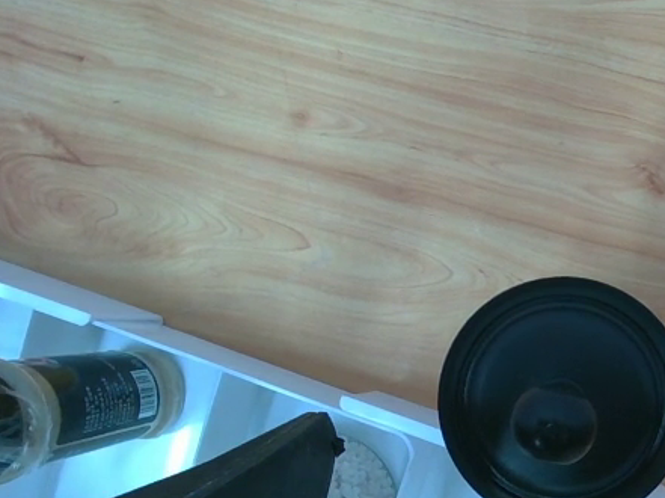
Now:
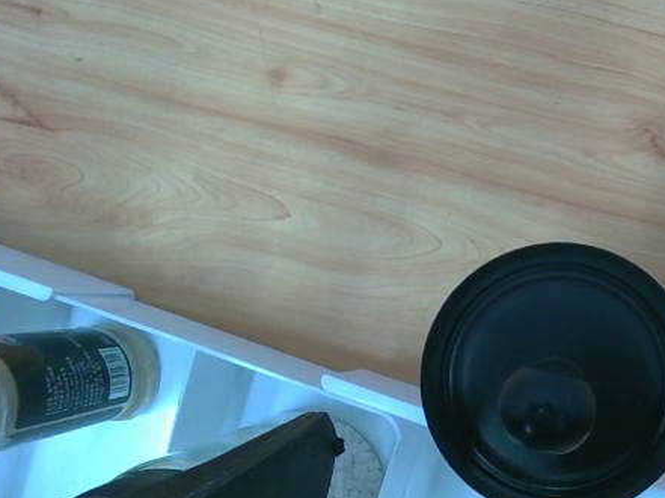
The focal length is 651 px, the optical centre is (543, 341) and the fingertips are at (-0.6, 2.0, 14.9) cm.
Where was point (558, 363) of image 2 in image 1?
[563, 384]
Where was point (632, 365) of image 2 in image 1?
[629, 387]
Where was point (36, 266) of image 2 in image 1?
[74, 293]
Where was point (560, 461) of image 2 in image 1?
[565, 472]
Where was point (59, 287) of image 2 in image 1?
[95, 313]
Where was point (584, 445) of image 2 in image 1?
[586, 457]
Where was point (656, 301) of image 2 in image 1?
[651, 329]
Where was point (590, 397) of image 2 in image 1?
[592, 414]
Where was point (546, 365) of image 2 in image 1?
[553, 386]
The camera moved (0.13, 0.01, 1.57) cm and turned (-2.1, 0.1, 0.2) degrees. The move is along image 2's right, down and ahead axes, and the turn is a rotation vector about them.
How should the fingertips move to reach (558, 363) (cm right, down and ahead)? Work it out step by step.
In image 1: (563, 384)
Lens distortion: small
With the camera's turn undone = (563, 384) rotated by (2.1, -0.1, -0.2) degrees = (562, 360)
Disparity in x = 562 - 558 = 4 px, too small to triangulate
Depth: about 13.6 cm
Right of the camera = (x - centre x) * depth / focal length = (558 - 543) * 13.6 / 651 = 0.3 cm
Down from the camera = (y - centre y) * depth / focal length = (363 - 341) * 13.6 / 651 = 0.5 cm
Offset = (right, down, depth) - fingertips = (0.3, 0.5, 13.6) - (-0.6, 2.0, 14.9) = (0.9, -1.5, -1.3) cm
Between the fingers? no
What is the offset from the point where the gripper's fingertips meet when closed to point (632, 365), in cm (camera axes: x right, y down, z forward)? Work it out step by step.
In image 1: (629, 387)
Lens distortion: small
With the camera's turn undone = (629, 387) rotated by (2.1, -0.1, -0.2) degrees = (628, 363)
Disparity in x = 628 - 632 = -4 px, too small to triangulate
Depth: about 13.9 cm
Right of the camera = (x - centre x) * depth / focal length = (632 - 543) * 13.9 / 651 = 1.9 cm
Down from the camera = (y - centre y) * depth / focal length = (365 - 341) * 13.9 / 651 = 0.5 cm
Offset = (right, down, depth) - fingertips = (1.9, 0.5, 13.9) - (-0.6, 2.0, 14.9) = (2.5, -1.5, -1.0) cm
Between the fingers? maybe
